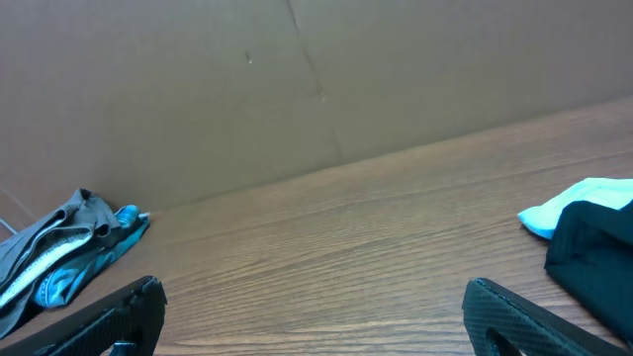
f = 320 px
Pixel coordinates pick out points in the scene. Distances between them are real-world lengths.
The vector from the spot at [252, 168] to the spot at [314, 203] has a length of 197 millimetres.
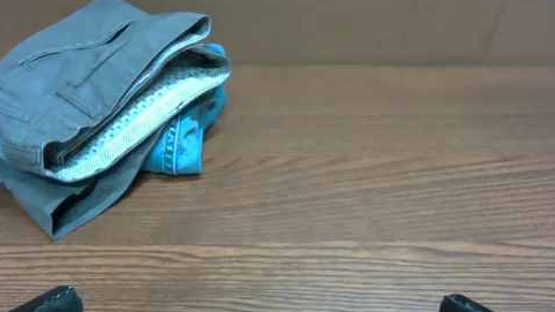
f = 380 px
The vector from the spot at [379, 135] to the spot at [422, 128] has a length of 61 millimetres.
